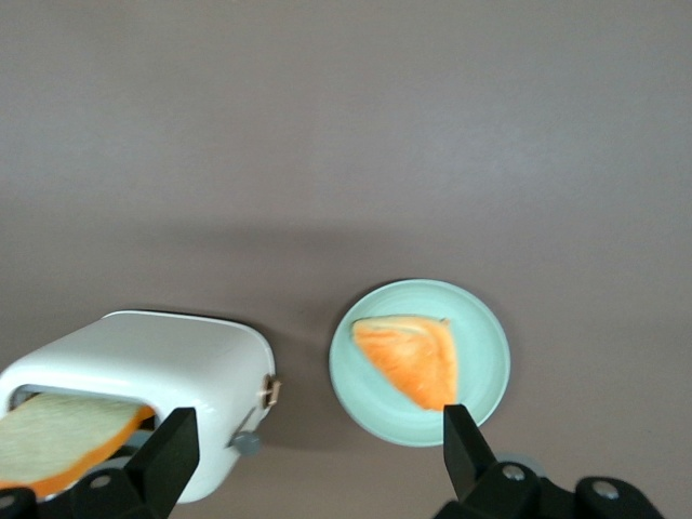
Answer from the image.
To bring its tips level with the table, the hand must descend 33.2 centimetres.
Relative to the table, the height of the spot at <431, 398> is 3.8 centimetres.
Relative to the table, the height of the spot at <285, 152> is 0.0 centimetres.
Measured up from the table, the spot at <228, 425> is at 14.3 centimetres.
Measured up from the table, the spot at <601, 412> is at 0.0 centimetres.
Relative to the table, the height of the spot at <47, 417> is 18.7 centimetres.
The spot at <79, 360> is 14.6 centimetres above the table.
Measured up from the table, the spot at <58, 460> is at 22.8 centimetres.
